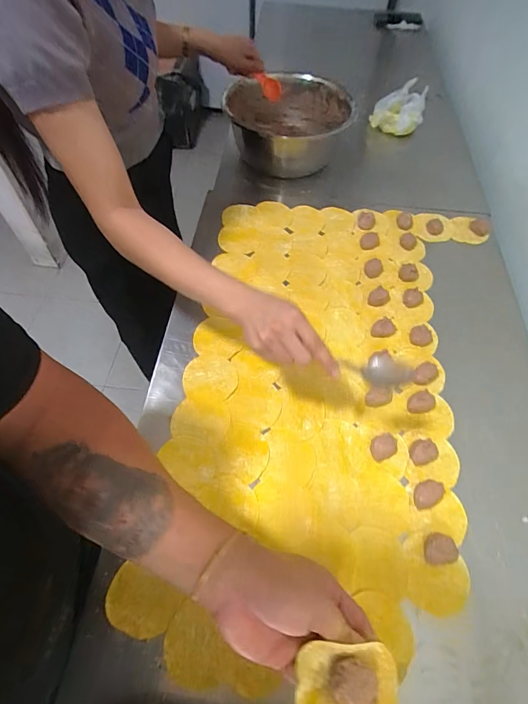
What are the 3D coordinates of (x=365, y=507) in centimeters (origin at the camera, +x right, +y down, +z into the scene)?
(13.0, 19.9, 49.4)

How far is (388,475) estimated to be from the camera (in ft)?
1.706

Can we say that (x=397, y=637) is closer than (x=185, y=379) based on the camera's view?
Yes

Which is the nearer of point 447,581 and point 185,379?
point 447,581

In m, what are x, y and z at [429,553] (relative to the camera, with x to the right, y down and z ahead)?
(0.192, 0.234, 0.448)

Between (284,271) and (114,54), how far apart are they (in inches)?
15.86

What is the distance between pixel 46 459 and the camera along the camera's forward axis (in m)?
0.325

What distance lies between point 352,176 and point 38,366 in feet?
2.927

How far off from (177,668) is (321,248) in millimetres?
669

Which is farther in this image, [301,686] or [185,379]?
[185,379]

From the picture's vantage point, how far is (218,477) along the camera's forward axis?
1.676 ft

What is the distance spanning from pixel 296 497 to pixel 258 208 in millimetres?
577

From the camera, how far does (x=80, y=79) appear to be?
0.416 metres

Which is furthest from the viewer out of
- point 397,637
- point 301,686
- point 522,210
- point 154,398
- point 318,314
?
point 522,210

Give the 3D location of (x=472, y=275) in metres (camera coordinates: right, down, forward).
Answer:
(0.423, -0.156, 0.783)

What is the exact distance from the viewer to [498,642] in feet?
1.400

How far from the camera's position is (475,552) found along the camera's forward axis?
0.497m

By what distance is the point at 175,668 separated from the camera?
405 millimetres

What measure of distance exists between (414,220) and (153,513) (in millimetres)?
731

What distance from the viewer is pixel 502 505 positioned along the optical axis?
0.509 m

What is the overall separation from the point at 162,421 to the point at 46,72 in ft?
1.402

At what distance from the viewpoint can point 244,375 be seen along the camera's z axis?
1.962 feet

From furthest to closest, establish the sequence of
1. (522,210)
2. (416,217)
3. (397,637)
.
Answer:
(522,210) > (416,217) > (397,637)
